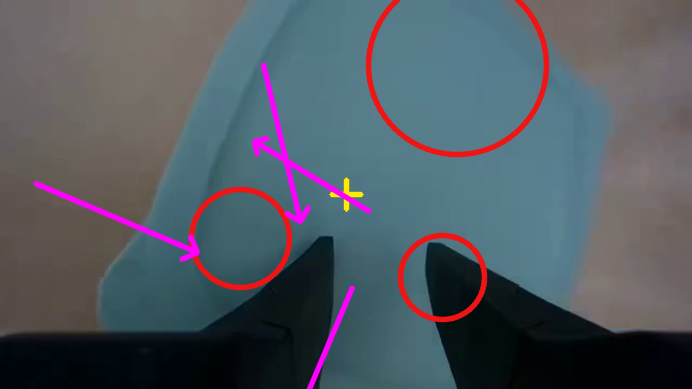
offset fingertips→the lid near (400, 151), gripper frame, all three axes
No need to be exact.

Move the gripper 7 millimeters to the right, 31 millimeters up and 14 millimeters forward.

